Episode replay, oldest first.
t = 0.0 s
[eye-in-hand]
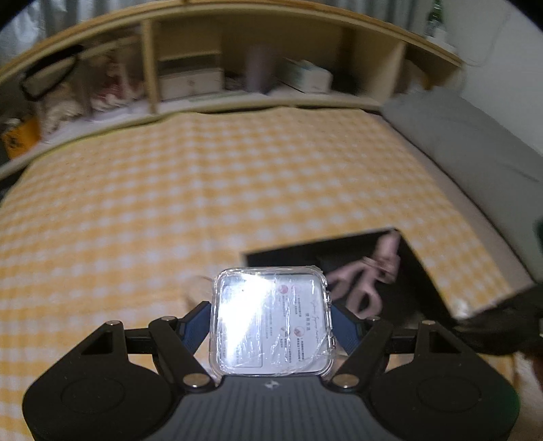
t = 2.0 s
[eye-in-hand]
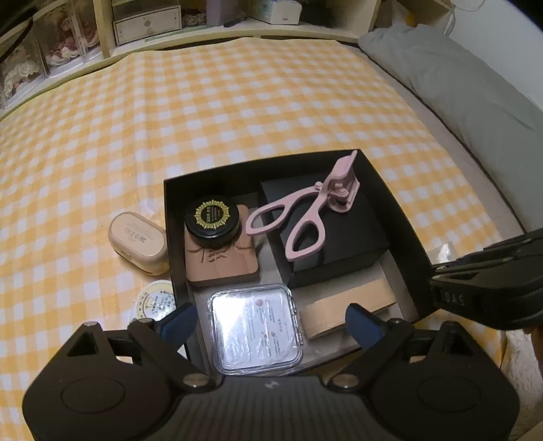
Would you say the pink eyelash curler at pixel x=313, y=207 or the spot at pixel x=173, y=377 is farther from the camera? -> the pink eyelash curler at pixel x=313, y=207
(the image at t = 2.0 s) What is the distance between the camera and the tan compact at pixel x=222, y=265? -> 0.218m
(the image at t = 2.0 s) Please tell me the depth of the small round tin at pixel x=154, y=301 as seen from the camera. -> 0.207m
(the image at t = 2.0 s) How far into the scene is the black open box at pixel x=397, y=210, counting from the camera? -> 0.207m
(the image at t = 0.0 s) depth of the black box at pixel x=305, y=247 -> 0.278m
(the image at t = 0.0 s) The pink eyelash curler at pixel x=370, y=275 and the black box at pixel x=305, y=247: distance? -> 0.077m
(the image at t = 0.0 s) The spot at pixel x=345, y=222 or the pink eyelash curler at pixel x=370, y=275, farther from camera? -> the spot at pixel x=345, y=222
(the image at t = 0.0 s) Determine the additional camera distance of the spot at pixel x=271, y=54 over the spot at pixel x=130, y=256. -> 0.260m
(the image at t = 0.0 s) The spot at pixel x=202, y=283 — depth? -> 0.266m
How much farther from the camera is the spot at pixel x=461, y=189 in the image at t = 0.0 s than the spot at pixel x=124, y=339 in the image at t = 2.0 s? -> 0.413m
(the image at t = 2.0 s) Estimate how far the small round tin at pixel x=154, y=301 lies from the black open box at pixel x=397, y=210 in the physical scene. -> 0.232m
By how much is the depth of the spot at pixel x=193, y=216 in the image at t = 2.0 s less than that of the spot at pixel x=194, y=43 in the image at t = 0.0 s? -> 0.256m
